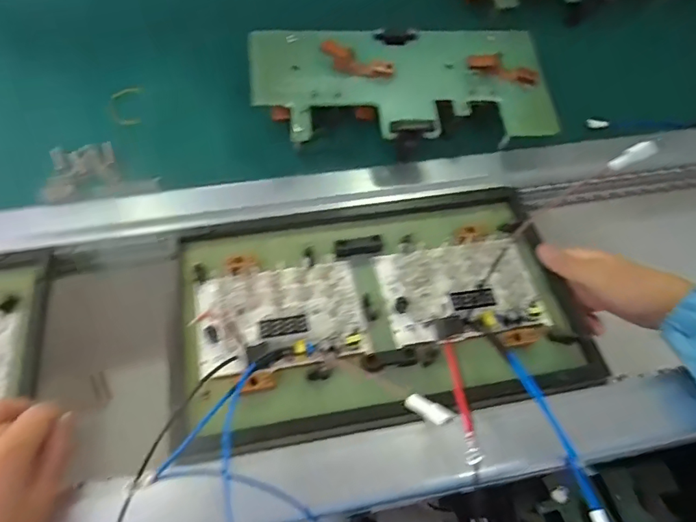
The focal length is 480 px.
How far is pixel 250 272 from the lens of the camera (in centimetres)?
40.8

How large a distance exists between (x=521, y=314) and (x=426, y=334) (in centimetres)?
8.1

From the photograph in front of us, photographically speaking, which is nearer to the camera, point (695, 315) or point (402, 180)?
point (695, 315)

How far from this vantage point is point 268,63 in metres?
0.48

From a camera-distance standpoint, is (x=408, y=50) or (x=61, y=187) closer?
(x=61, y=187)

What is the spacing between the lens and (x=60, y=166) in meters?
0.44

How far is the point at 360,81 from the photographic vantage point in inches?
19.14

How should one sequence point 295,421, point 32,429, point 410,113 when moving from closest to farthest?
point 32,429
point 295,421
point 410,113

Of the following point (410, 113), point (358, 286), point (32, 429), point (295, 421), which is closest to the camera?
point (32, 429)

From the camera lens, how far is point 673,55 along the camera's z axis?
798 mm

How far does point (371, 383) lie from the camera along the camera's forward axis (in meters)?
0.38

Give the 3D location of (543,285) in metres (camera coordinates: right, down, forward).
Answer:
(0.173, 0.022, 0.441)

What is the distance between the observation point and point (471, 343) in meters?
0.40

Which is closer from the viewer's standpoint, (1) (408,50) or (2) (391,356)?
(2) (391,356)

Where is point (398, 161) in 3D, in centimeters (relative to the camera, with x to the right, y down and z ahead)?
(5.2, -10.4, 51.1)

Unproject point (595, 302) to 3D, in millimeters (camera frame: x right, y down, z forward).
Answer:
(222, 37, 449)

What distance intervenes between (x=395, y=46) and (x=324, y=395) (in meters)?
0.36

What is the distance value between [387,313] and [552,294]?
5.87 inches

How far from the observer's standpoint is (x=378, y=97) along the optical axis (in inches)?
19.08

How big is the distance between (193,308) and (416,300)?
0.628 ft

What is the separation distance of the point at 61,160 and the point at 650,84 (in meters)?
0.91

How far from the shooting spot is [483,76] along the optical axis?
0.51m

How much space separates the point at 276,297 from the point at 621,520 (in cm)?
84.6
